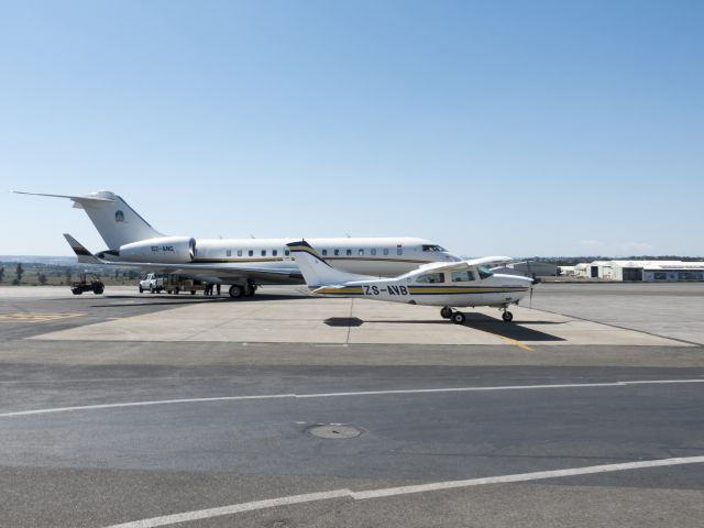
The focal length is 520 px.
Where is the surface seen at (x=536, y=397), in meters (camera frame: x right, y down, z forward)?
(3.63, 2.63, 10.15)

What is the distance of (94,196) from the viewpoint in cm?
4225

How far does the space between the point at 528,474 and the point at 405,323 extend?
17.2m

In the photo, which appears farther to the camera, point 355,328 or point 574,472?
point 355,328

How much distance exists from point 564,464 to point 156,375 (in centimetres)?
923

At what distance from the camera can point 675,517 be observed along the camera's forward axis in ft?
16.8

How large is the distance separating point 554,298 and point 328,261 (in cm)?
1838

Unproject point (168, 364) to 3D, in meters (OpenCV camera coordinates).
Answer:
(-4.84, 2.66, 13.61)

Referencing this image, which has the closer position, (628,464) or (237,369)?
(628,464)

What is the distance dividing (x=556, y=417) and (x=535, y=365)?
17.0 ft

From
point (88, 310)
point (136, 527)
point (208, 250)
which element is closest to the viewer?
point (136, 527)

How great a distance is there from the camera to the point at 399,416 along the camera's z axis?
28.8 feet

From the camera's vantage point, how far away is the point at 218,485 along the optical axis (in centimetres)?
585

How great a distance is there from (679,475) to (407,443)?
3.34m

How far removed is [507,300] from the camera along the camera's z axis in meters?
23.5

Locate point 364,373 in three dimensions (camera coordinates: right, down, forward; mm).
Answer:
(308, 2663, 12531)

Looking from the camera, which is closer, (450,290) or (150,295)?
(450,290)

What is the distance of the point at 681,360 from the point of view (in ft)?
48.2

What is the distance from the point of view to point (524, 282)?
23172 millimetres

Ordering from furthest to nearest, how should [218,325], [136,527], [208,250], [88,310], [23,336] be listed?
1. [208,250]
2. [88,310]
3. [218,325]
4. [23,336]
5. [136,527]

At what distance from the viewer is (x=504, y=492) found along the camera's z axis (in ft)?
18.8

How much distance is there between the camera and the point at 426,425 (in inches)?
325

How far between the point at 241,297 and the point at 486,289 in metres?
23.8
